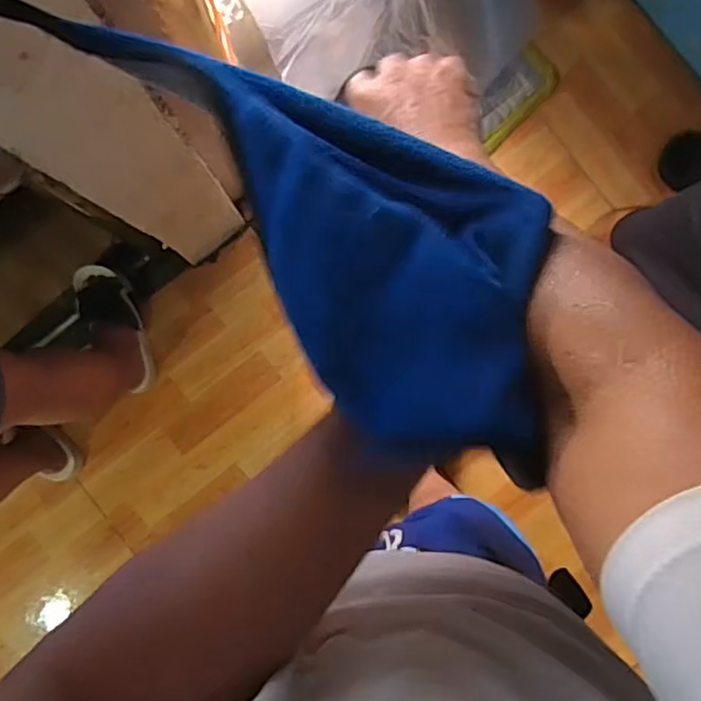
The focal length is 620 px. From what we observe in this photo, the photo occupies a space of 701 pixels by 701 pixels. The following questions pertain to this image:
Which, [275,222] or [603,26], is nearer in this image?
[275,222]

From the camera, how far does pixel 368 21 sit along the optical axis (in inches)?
36.68

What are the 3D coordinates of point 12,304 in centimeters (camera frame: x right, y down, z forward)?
(-77.5, -10.5, 140.6)

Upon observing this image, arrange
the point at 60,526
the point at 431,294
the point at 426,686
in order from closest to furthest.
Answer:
the point at 431,294 → the point at 426,686 → the point at 60,526

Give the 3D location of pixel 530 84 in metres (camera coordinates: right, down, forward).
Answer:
(0.374, -0.554, 1.335)

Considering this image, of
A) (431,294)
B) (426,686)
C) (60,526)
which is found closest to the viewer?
(431,294)

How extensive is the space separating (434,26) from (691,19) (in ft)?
2.35

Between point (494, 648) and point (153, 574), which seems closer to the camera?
point (153, 574)

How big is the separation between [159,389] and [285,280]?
3.652 feet

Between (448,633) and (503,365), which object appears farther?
(448,633)

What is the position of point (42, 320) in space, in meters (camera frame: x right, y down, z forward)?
(-0.683, -0.065, 1.359)

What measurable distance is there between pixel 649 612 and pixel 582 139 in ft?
4.42

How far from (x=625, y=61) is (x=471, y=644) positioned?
1427 mm

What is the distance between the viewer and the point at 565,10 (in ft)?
4.66

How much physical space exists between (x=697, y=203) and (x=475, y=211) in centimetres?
54.7

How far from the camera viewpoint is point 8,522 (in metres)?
1.33

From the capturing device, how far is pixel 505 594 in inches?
13.89

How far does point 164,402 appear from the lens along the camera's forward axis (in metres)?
1.33

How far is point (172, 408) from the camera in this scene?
52.61 inches

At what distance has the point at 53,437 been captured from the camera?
4.209ft

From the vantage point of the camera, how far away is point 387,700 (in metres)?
0.30

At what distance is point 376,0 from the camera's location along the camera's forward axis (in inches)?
35.48

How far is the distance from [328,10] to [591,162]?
0.77m
